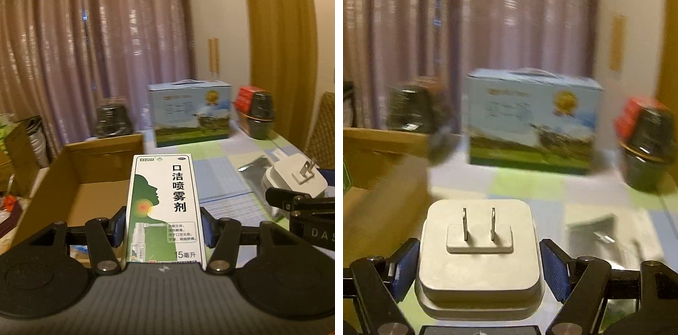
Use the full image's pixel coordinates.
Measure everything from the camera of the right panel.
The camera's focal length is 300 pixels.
grip width for the white plug adapter at (478,261): 2 inches
which farther the white plug adapter at (478,261) or the cardboard box at (377,193): the cardboard box
spatial distance the white plug adapter at (478,261) to the cardboard box at (377,193): 10 inches
